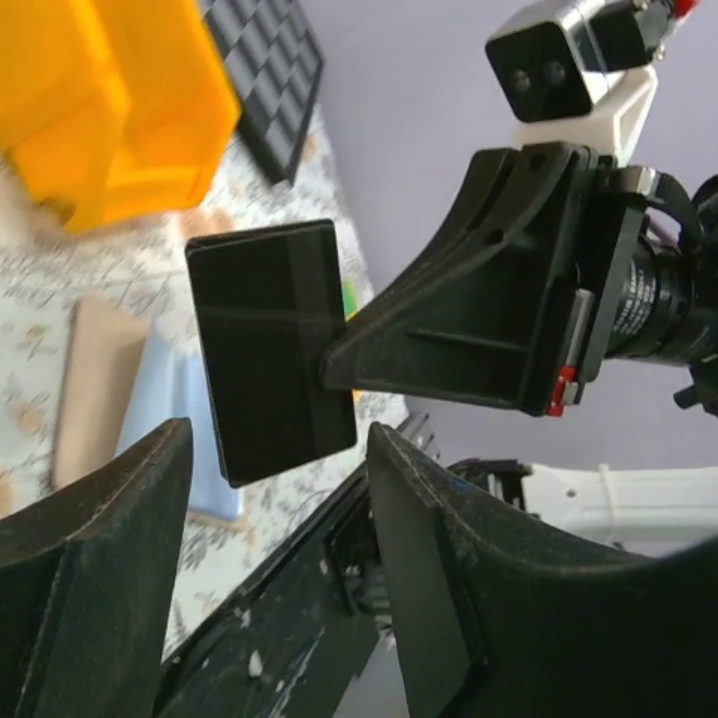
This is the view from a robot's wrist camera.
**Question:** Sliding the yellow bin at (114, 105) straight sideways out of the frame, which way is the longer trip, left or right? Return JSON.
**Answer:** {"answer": "right"}

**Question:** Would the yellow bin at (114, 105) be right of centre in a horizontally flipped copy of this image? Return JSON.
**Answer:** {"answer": "yes"}

